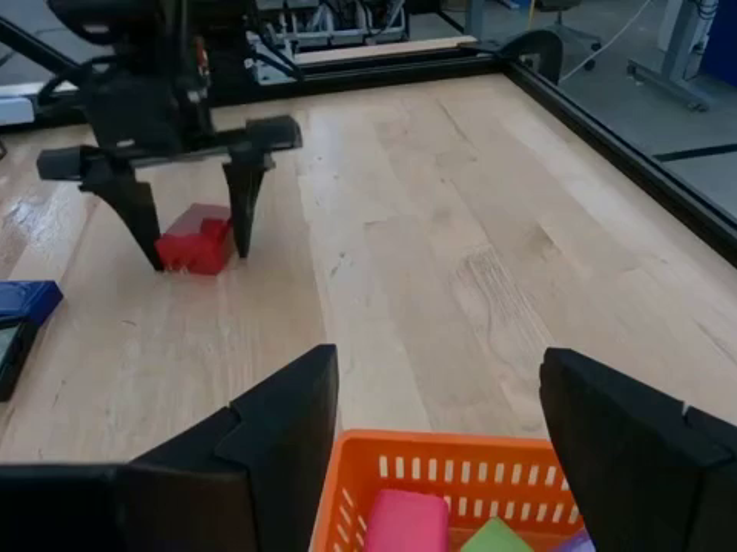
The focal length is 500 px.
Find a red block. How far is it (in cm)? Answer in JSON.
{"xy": [194, 246], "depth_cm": 36.5}
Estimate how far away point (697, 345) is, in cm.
30.7
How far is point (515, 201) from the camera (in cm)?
44.0
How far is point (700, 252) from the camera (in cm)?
37.6
